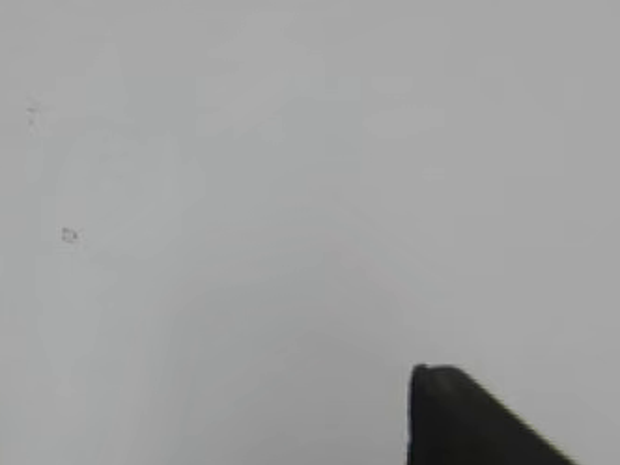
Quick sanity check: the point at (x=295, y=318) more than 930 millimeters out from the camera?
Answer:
No
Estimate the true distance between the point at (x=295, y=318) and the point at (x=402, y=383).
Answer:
About 51 millimeters
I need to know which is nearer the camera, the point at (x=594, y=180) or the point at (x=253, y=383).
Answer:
The point at (x=253, y=383)
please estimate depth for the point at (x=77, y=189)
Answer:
About 414 millimeters
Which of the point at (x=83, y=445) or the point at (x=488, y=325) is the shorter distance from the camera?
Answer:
The point at (x=83, y=445)
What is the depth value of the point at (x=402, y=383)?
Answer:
About 375 millimeters
